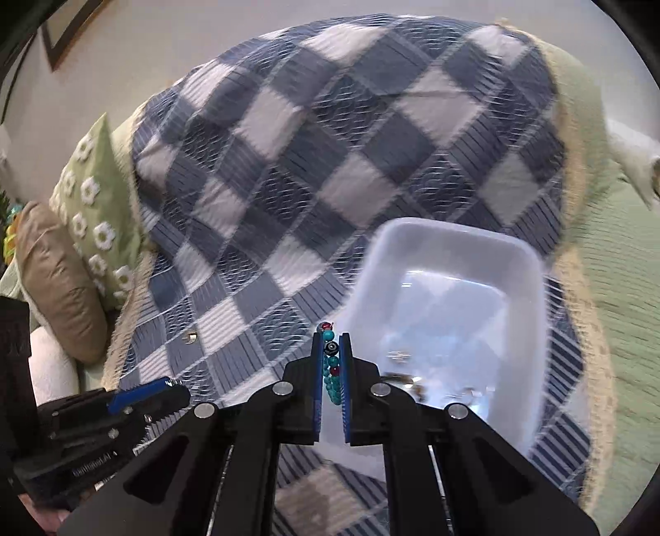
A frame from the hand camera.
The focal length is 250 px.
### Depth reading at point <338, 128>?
approximately 26.0cm

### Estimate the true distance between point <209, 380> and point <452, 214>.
approximately 38.8cm

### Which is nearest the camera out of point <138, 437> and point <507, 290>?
point <138, 437>

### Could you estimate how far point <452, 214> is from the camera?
approximately 28.5cm

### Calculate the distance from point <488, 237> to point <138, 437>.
approximately 37.1cm

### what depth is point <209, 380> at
approximately 30.1cm

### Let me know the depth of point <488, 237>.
approximately 26.3cm

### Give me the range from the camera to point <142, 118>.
approximately 28.6cm

